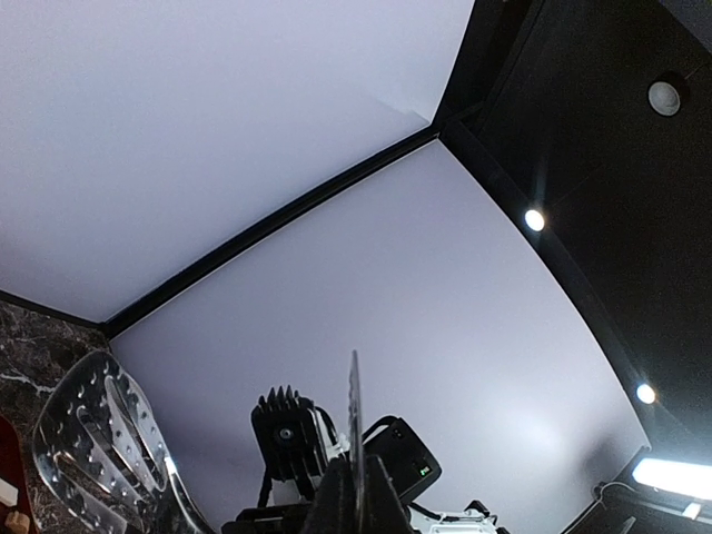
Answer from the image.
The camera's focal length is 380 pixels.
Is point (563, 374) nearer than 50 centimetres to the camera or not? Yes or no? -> No
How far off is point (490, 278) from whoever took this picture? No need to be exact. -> ~84 centimetres
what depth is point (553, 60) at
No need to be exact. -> ~193 centimetres
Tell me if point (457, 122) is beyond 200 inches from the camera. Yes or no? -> No
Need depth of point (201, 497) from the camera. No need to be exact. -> ~68 centimetres
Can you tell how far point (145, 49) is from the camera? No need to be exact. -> ~33 centimetres
